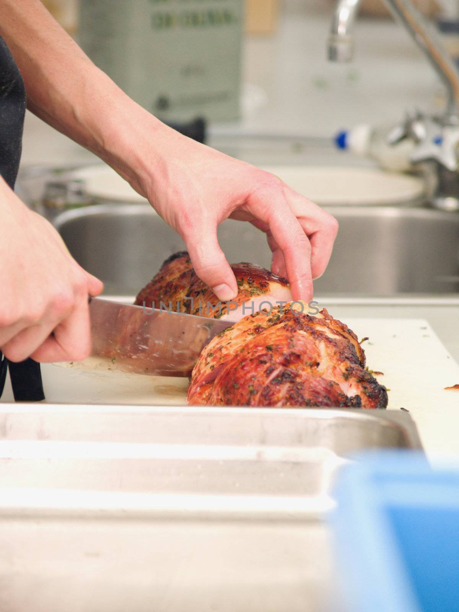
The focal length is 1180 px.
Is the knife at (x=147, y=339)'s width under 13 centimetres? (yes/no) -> yes
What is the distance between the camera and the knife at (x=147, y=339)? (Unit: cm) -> 98.1 centimetres
